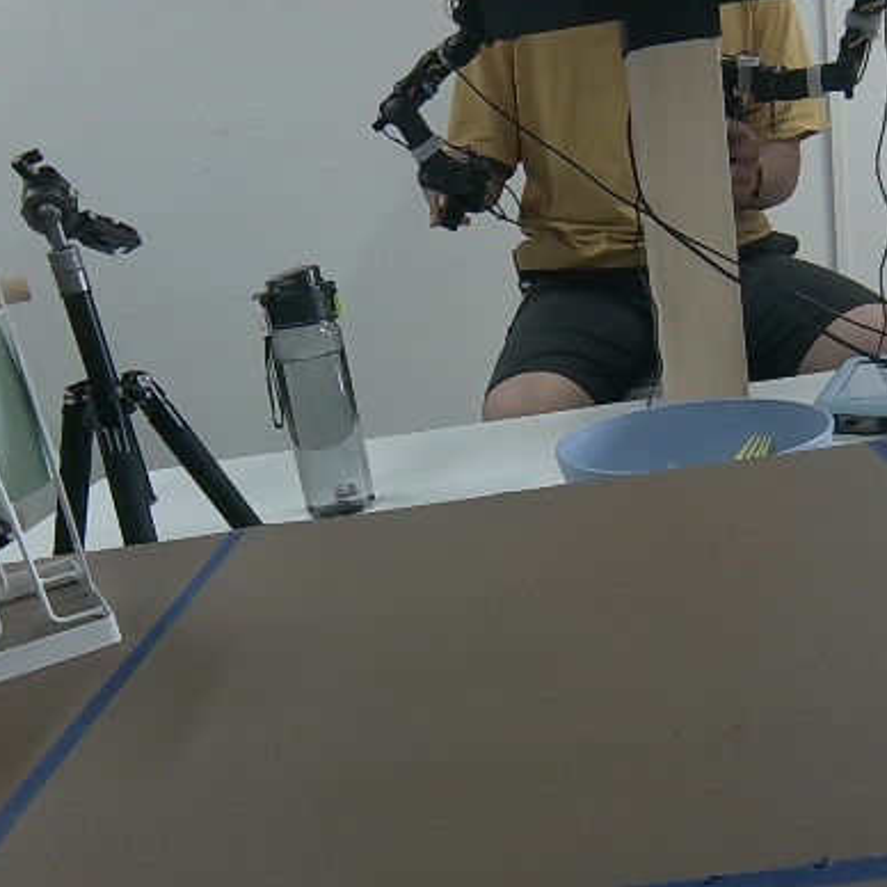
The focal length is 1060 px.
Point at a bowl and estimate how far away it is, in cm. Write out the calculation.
Location: (693, 433)
Edge pixels: (556, 454), (825, 413)
Size in the image = sqrt((825 - 556)**2 + (454 - 413)**2) = 272 px
Physical size ~ 19.6 cm
Distance from the camera = focal length * physical size / size in the image = 1060 * 19.6 / 272 = 76.4 cm
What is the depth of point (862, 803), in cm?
31.4
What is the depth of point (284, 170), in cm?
232.6
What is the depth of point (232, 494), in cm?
87.9
